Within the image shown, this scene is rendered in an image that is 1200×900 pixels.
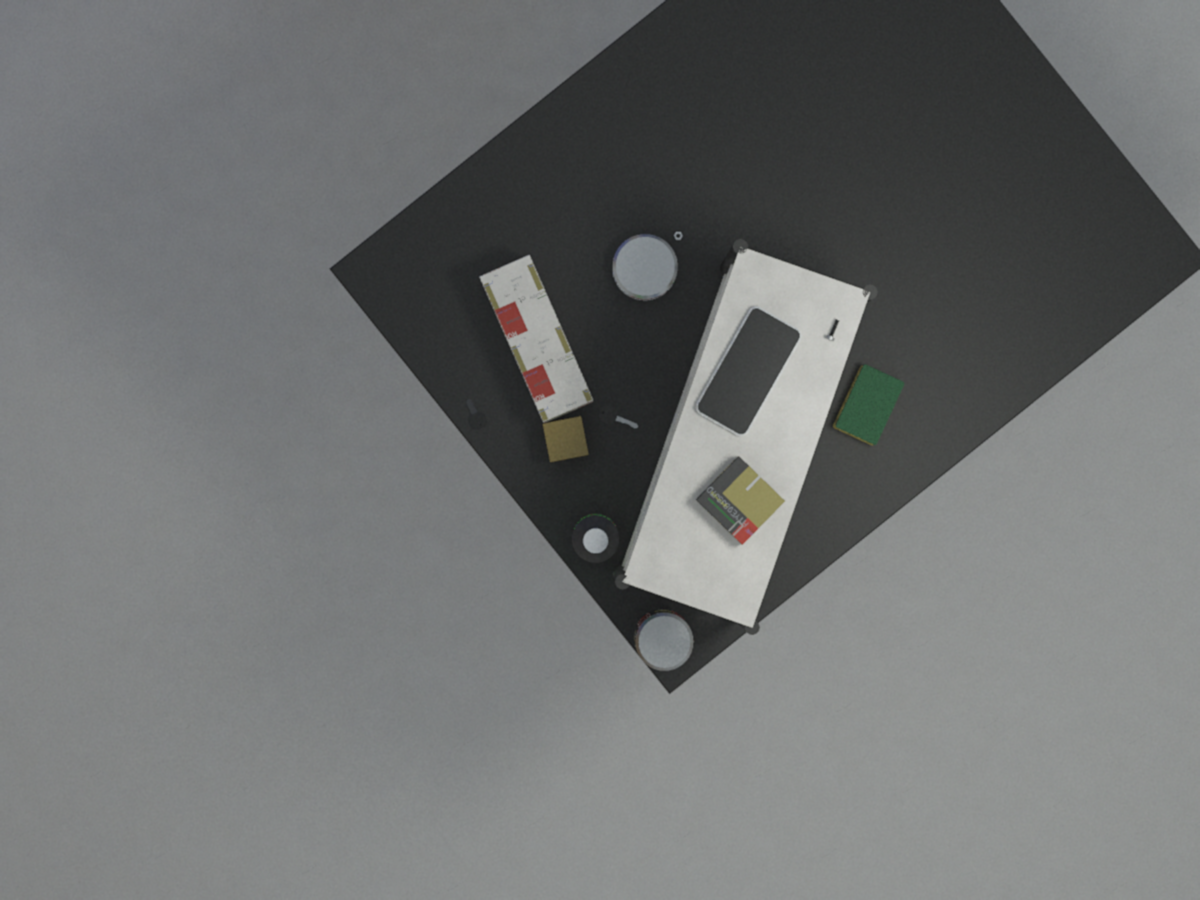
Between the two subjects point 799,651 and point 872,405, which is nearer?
point 872,405

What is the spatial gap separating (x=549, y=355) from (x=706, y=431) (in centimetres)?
32.0

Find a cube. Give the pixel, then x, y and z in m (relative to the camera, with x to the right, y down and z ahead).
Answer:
(565, 439), at (-0.045, -0.014, 3.256)

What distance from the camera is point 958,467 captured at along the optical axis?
4.105m

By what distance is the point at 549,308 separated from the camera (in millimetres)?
3236

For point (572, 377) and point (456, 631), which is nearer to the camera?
point (572, 377)

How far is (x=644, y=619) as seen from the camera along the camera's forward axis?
322.0cm

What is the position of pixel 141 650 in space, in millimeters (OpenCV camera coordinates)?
(-752, 329, 4097)

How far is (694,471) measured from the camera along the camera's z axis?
2.999m

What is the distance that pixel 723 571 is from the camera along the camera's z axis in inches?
118.04

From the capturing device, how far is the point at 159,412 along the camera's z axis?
410.1 centimetres

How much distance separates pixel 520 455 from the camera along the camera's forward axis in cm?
330.6

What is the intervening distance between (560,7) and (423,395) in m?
0.677

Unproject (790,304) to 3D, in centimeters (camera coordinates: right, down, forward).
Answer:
(22.9, -17.5, 300.2)

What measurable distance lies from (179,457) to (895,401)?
1362mm

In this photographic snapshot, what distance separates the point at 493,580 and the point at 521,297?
0.961 meters

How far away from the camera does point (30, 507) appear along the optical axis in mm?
4099

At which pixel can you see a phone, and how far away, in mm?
(748,371), 2993 mm

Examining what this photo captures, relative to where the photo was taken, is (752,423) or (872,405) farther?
(872,405)
